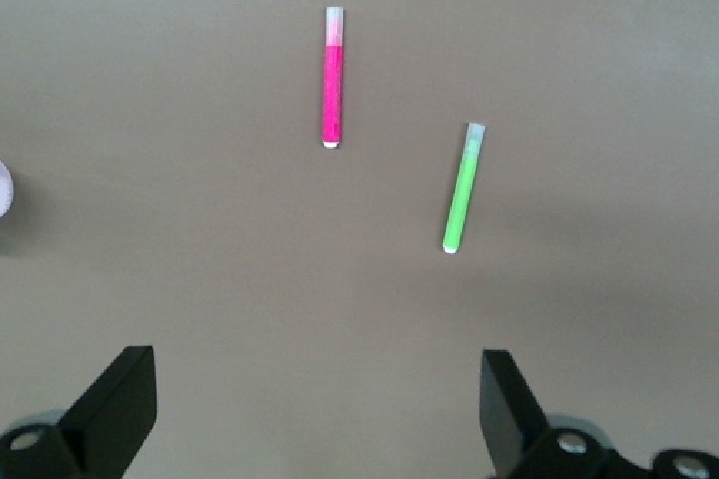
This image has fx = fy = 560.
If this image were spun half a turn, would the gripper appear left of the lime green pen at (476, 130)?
No.
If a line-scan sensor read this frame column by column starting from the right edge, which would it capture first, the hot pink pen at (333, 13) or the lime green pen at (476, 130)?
The lime green pen.
